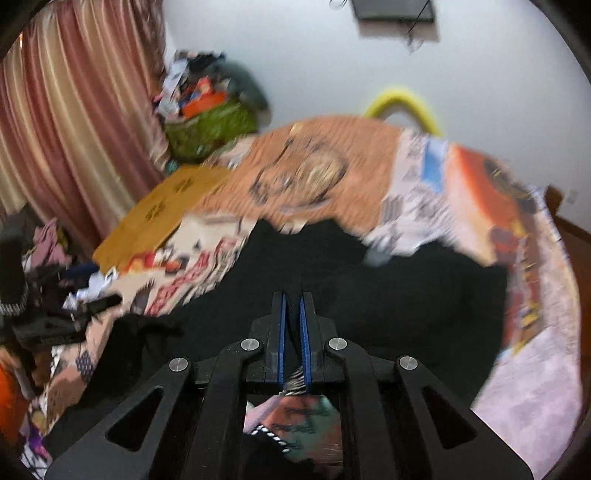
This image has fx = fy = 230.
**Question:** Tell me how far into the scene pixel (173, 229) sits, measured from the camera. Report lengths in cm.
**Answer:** 53.8 cm

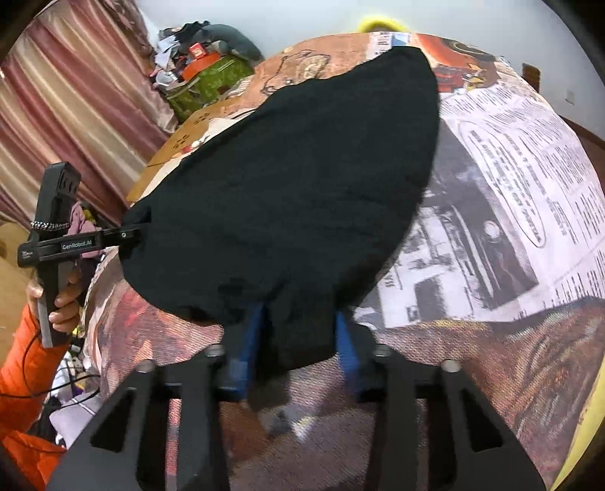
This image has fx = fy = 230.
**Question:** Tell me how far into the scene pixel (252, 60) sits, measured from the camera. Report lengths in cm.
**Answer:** 126.2 cm

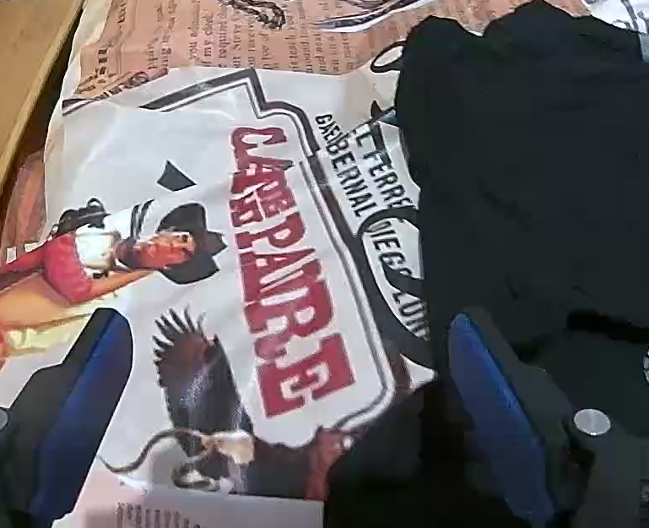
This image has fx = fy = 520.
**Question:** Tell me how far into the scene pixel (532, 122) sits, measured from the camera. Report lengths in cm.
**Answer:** 24.8 cm

